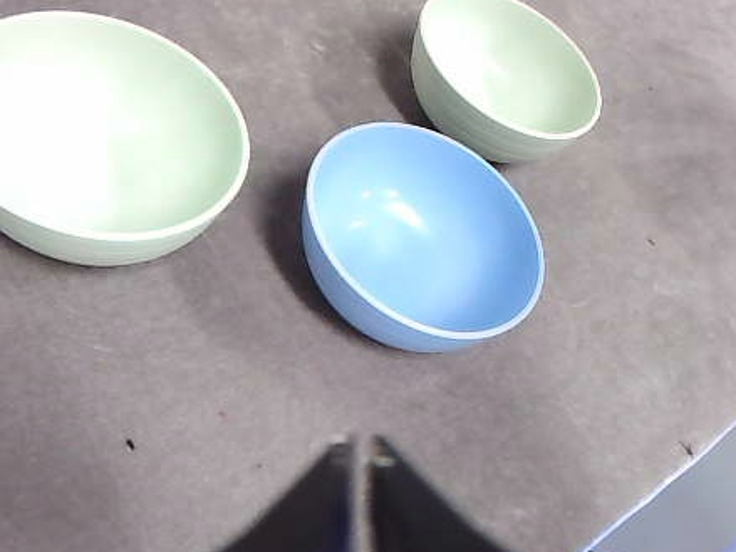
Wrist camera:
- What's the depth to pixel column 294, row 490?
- Around 10.7 centimetres
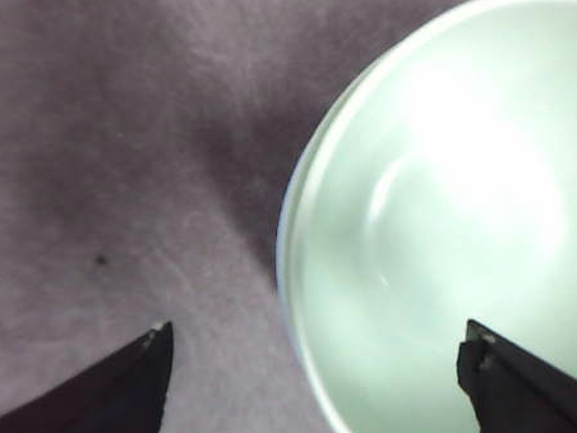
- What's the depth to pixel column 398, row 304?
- Around 22.2 centimetres
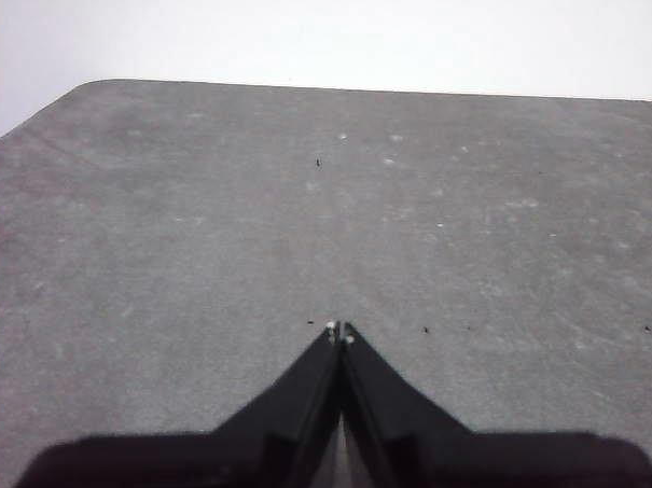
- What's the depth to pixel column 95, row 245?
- Around 37.2 centimetres
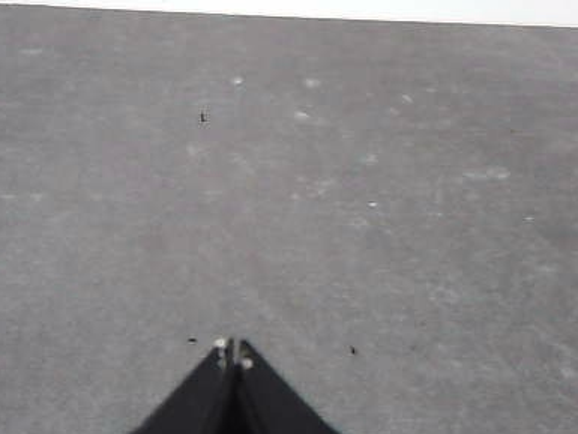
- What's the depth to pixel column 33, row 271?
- Around 33.5 centimetres
